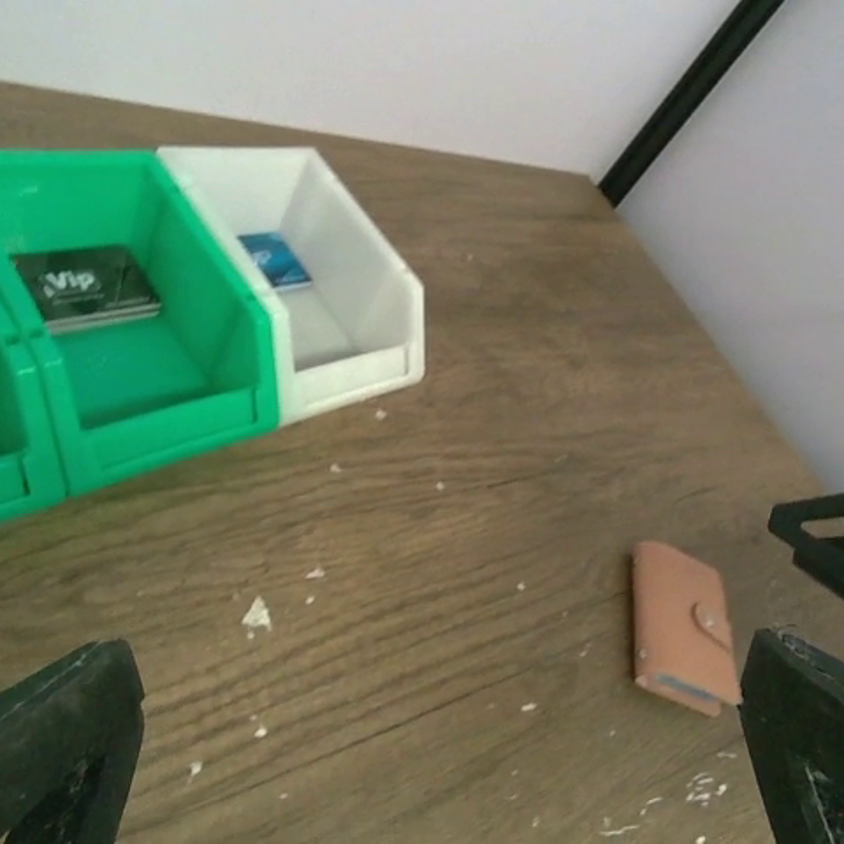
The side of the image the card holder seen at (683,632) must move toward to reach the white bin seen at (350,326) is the left.
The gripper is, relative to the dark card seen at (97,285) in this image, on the right.
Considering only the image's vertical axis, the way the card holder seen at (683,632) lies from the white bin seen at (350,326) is down.
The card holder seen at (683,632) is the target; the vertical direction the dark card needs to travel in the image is down.
